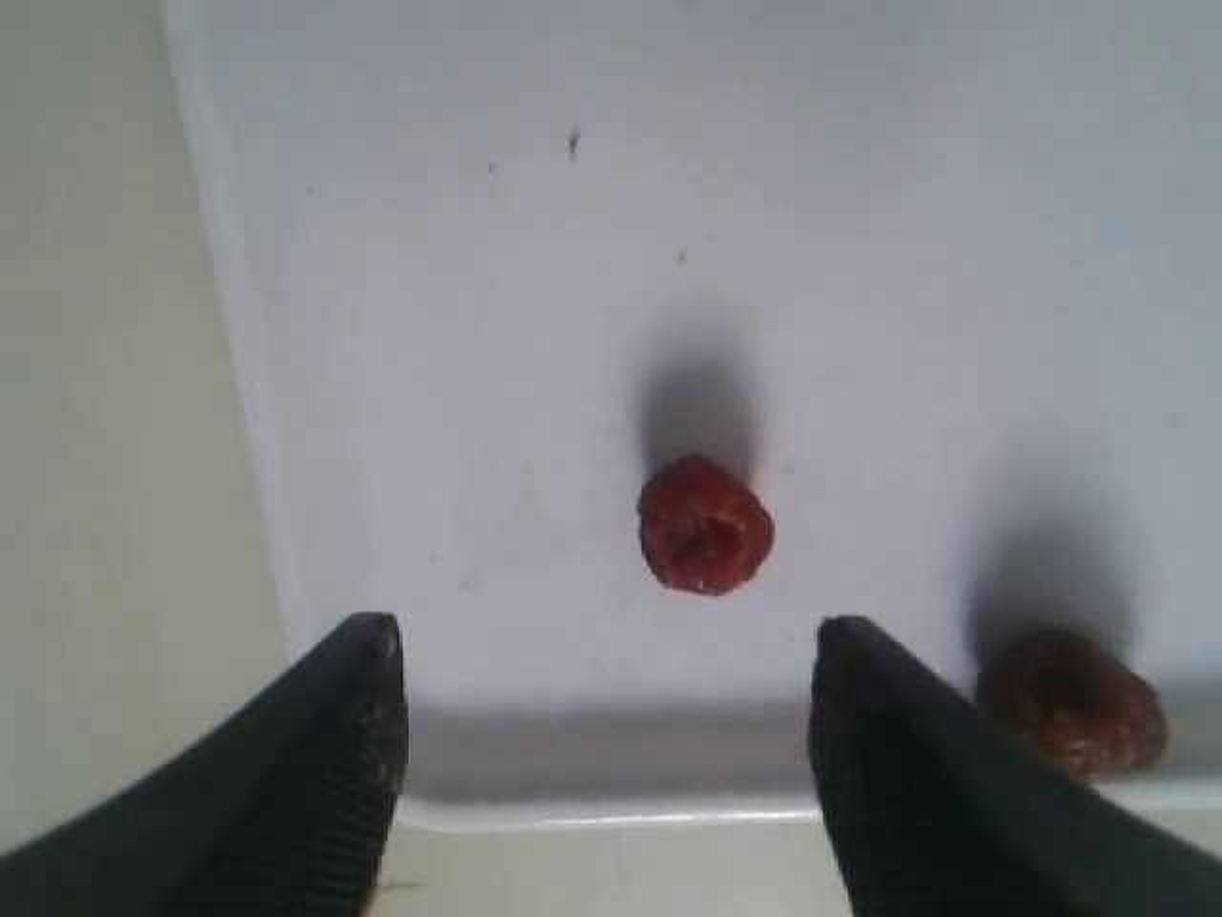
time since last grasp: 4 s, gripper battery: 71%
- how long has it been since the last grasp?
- 4 seconds
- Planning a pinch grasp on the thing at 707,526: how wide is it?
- 1.0 inches.
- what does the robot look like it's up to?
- probably picking up small red berry-like objects
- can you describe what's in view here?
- a white tray sits on a pale cream surface, with two small dark red, raspberry-like objects in it. one is near the middle and the other is at the lower right, partly behind a gripper finger. two dark ridged fingers reach in from the bottom, and there are a few tiny dark specks on the tray.
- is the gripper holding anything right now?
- no, it's empty
